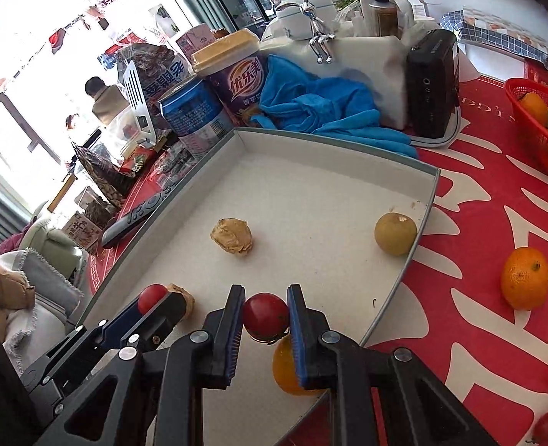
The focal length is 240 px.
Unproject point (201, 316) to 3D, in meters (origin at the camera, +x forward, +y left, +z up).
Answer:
(0.162, 0.054, -0.070)

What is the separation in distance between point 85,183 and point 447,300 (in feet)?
2.252

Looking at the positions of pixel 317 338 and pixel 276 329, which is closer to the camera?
pixel 317 338

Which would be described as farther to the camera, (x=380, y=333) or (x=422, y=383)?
(x=380, y=333)

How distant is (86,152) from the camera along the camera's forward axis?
1.048ft

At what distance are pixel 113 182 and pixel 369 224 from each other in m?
0.437

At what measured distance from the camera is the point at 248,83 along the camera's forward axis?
0.735ft

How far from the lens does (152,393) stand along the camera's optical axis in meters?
0.059

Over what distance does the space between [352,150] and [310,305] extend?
0.374ft

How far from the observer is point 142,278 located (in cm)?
21.2

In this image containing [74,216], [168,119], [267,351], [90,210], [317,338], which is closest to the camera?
[317,338]

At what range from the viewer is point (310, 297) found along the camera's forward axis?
142 millimetres

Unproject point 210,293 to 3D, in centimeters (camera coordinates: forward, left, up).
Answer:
(17.1, 4.9, -5.4)

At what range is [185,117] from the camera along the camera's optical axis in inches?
8.55

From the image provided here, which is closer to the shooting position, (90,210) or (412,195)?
(412,195)

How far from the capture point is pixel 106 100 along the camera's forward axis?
4.241ft

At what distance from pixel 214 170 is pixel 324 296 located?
0.172 metres

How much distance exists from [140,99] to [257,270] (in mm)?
282

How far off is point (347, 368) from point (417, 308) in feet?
0.267

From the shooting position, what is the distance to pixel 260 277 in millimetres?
163

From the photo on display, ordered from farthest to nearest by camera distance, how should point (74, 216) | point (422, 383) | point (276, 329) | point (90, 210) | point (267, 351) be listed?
point (90, 210) > point (74, 216) > point (267, 351) > point (276, 329) > point (422, 383)

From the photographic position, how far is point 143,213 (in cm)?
26.6

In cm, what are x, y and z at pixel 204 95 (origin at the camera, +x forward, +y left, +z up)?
(21.4, 7.1, 13.3)
